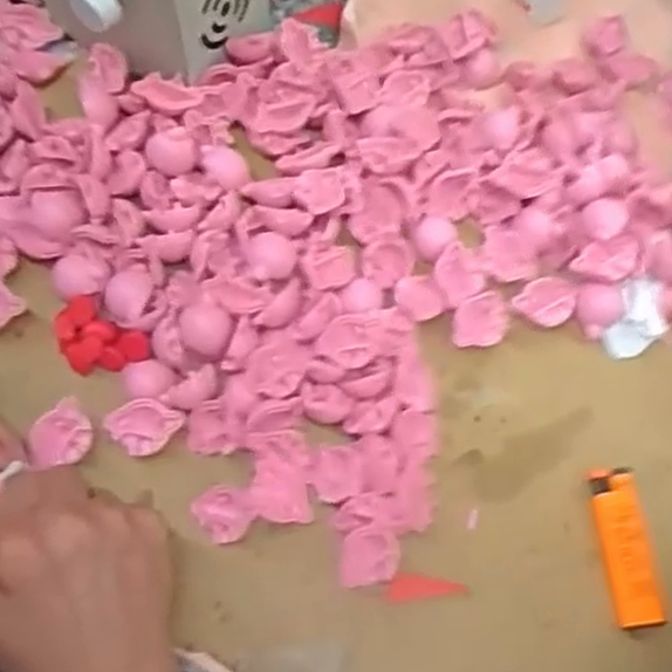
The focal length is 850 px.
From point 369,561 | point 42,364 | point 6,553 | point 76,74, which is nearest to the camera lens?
point 6,553

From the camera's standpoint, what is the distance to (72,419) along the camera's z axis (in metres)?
0.446

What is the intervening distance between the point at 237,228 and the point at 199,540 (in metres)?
0.173

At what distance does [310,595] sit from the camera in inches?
16.84

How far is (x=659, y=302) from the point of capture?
491mm

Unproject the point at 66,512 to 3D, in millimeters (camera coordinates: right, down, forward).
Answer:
(-114, 75, 367)

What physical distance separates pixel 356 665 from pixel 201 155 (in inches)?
11.67

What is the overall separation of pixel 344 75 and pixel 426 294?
0.490ft

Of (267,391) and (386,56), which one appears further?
(386,56)

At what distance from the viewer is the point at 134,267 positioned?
470 mm

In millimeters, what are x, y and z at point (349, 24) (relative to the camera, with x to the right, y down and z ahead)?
(9, -201, 555)

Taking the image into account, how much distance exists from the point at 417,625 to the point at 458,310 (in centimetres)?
17.1

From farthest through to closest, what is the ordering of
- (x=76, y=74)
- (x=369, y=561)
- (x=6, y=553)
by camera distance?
(x=76, y=74)
(x=369, y=561)
(x=6, y=553)

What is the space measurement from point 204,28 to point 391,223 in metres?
0.158

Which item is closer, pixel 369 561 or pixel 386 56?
pixel 369 561

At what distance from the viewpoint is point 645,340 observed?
1.572 ft

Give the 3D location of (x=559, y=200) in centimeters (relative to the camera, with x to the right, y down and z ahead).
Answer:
(13.2, -8.0, 49.8)

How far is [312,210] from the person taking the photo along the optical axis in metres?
0.488

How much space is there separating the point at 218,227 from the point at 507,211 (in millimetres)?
172

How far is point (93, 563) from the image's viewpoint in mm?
368

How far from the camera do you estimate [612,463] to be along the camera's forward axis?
453mm

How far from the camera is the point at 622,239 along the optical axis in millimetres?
478

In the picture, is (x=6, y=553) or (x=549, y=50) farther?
(x=549, y=50)
